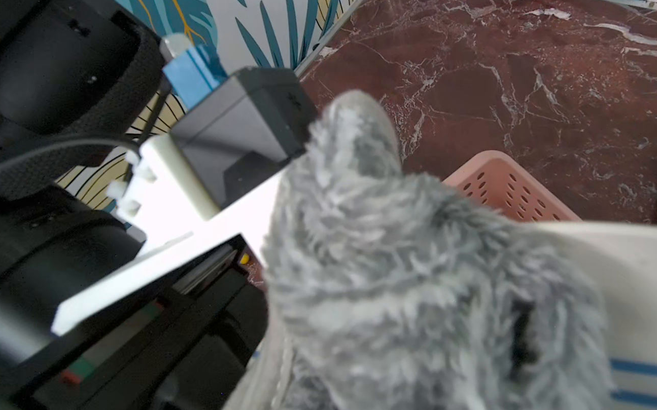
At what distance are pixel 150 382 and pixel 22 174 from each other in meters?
0.084

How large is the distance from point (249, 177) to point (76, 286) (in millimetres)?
78

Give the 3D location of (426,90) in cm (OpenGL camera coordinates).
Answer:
(12.9, 14.0, -42.1)

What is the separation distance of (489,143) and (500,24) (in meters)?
0.177

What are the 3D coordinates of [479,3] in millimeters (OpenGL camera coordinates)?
(216, 269, -437)

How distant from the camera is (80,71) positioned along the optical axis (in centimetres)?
13.5

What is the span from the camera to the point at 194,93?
0.337 ft

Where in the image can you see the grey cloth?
(405, 286)

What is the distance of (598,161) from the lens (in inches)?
11.90

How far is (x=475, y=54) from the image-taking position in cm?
40.9

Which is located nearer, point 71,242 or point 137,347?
point 137,347

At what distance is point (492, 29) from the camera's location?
1.353ft

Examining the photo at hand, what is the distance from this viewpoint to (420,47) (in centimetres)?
45.2

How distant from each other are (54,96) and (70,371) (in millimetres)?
87

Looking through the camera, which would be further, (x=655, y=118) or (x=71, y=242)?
(x=655, y=118)

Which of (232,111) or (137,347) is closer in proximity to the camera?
(232,111)

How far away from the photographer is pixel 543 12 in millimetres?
388

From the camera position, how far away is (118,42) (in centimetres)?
13.7
